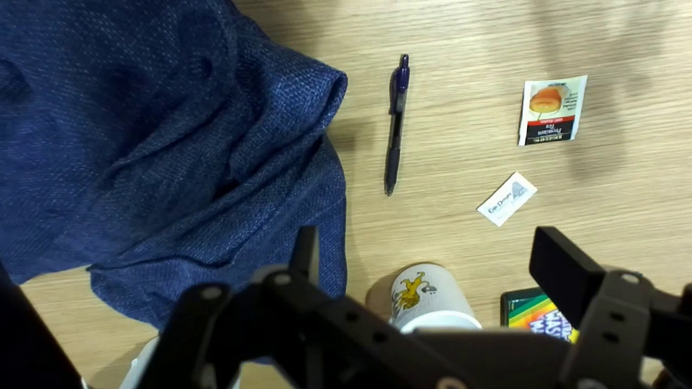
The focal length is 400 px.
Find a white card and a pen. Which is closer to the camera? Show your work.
White card: pixel (515, 192), depth ≈ 42.8 cm
Pen: pixel (400, 77), depth ≈ 35.0 cm
Compare the depths: 35.0 < 42.8
Answer: pen
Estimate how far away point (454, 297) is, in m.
0.422
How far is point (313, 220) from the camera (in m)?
0.407
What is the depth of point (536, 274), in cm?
15.8
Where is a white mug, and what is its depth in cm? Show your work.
Position in the image: (428, 299)
Opposite edges: (391, 299), (464, 295)
Apparent size = sqrt((464 - 391)^2 + (299 - 295)^2) = 73 px
Physical size ≈ 8.1 cm
Depth = focal length * physical size / apparent size = 400 * 8.1 / 73 = 44.4 cm
